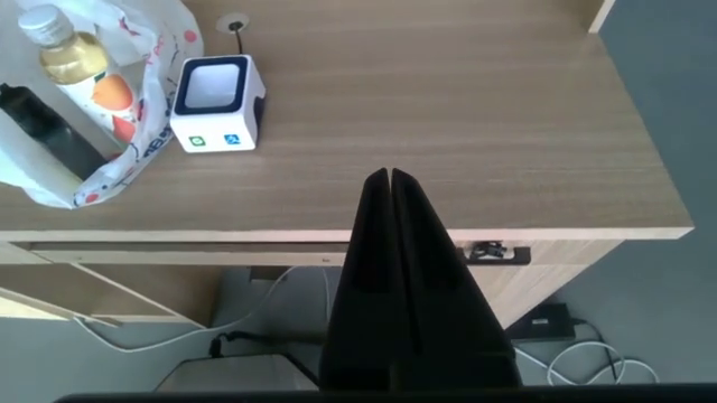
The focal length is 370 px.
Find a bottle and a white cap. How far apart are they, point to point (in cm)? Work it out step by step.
Bottle: at (81, 68), depth: about 38.1 cm
White cap: at (46, 24), depth: about 34.8 cm
Gap across the image: about 3.2 cm
Depth gap = 38.1 - 34.8 = 3.3 cm
Straight-line distance = sqrt(gap across the image^2 + depth gap^2) = sqrt(3.2^2 + 3.3^2) = 4.6 cm
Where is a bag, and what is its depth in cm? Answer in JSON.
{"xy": [146, 29], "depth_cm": 44.8}
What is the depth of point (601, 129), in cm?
46.9
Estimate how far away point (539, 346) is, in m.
1.03
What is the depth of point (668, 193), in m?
0.42
